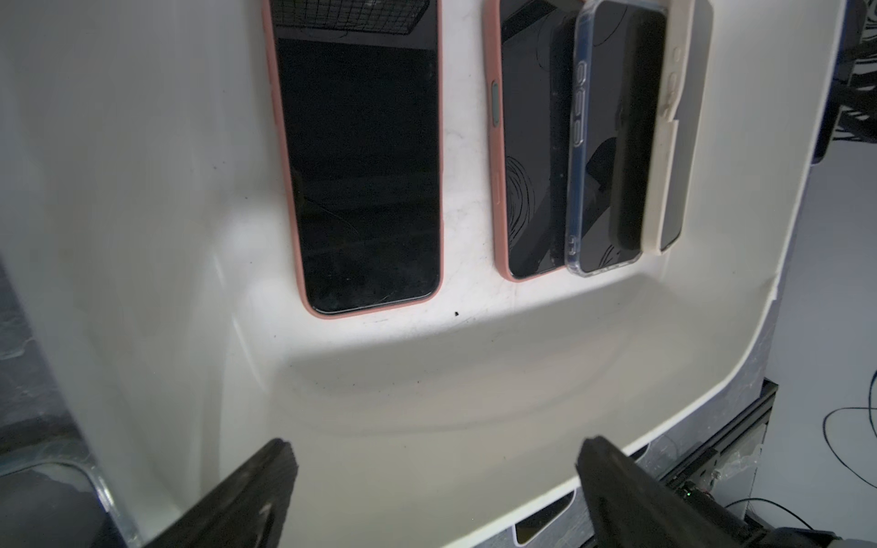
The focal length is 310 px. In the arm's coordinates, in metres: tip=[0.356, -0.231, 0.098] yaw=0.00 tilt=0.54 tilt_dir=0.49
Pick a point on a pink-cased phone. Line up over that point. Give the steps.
Pink-cased phone: at (278, 120)
Going straight down, the gripper lands at: (361, 341)
Gap right in the image: about -0.032 m
Gap up in the image: about 0.101 m
Image right, in the arm's axes = (cos(yaw), sin(yaw)) = (cos(0.00), sin(0.00)) = (1.000, 0.000)
Image up, in the arm's axes = (-sin(yaw), cos(yaw)) = (0.000, 1.000)
Move = gap right * image right + gap up * image up = -0.032 * (1.000, 0.000) + 0.101 * (0.000, 1.000) = (-0.032, 0.101) m
New position = tip + move = (0.356, -0.231) + (-0.032, 0.101) = (0.324, -0.130) m
Length of the move = sqrt((-0.032)^2 + 0.101^2) = 0.106 m
Lined up already (within 0.02 m)? 0.106 >= 0.02, so no
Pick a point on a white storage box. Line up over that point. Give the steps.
White storage box: at (436, 406)
Going straight down, the gripper lands at: (361, 341)
Gap right in the image: about 0.036 m
Gap up in the image: about -0.038 m
Image right, in the arm's axes = (cos(yaw), sin(yaw)) = (cos(0.00), sin(0.00)) = (1.000, 0.000)
Image up, in the arm's axes = (-sin(yaw), cos(yaw)) = (0.000, 1.000)
Move = gap right * image right + gap up * image up = 0.036 * (1.000, 0.000) + (-0.038) * (0.000, 1.000) = (0.036, -0.038) m
New position = tip + move = (0.356, -0.231) + (0.036, -0.038) = (0.392, -0.269) m
Length of the move = sqrt(0.036^2 + (-0.038)^2) = 0.052 m
Lined up already (within 0.02 m)? 0.052 >= 0.02, so no
